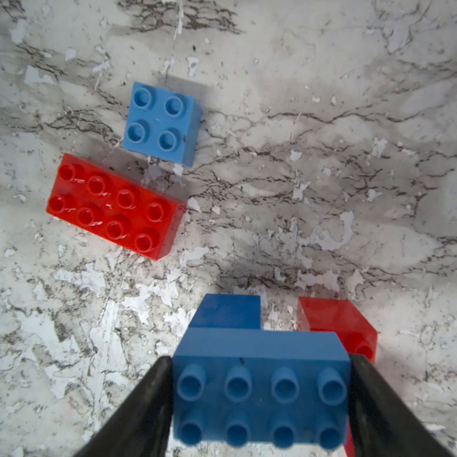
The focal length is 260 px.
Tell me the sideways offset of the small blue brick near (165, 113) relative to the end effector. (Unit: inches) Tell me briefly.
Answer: 1.8 inches left, approximately.
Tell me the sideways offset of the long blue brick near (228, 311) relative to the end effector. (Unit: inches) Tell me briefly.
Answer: 0.5 inches left, approximately.
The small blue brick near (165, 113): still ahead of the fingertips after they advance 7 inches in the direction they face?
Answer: No
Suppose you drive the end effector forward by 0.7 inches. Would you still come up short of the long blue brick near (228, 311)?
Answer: Yes
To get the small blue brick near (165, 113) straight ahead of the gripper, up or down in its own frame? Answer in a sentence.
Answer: It's up in the gripper's frame.
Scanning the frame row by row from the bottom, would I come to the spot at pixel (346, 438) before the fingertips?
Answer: Yes.
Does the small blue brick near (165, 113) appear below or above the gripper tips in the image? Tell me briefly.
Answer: The small blue brick near (165, 113) appears above the gripper tips in the image.
